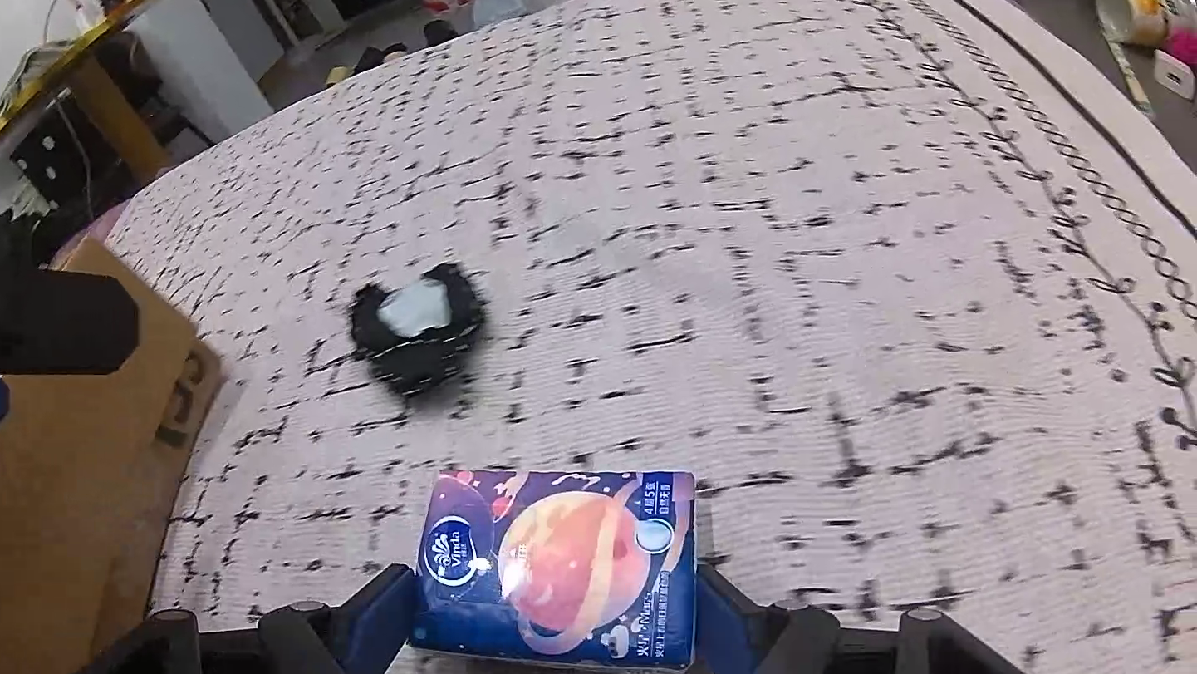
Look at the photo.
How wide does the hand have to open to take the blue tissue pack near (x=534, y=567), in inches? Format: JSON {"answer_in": 1.7}
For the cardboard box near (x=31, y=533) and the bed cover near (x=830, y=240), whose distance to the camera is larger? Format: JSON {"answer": "bed cover"}
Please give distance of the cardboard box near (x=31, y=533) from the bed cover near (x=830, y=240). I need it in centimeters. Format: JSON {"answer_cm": 30.8}
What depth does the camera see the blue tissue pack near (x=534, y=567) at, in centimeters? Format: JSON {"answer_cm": 12.9}
